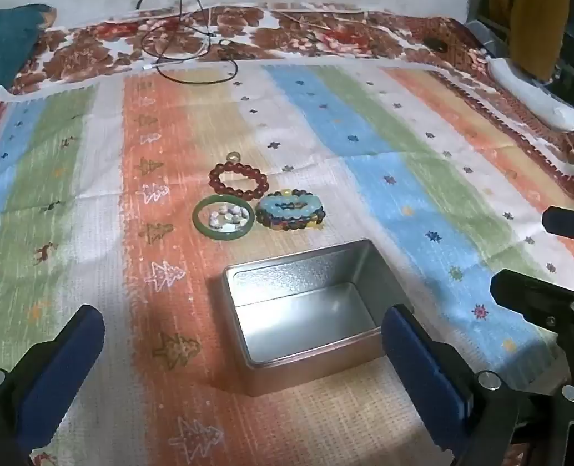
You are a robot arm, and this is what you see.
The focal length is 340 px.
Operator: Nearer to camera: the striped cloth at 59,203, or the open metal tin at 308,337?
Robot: The open metal tin is closest.
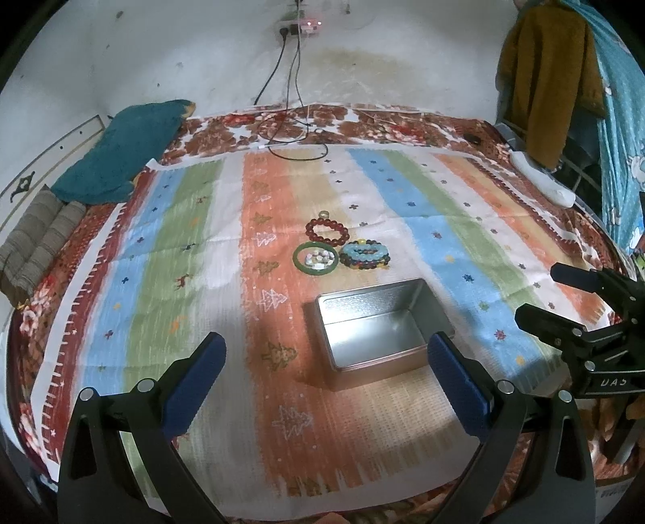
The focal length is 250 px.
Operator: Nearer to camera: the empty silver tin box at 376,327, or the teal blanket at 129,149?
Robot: The empty silver tin box is closest.
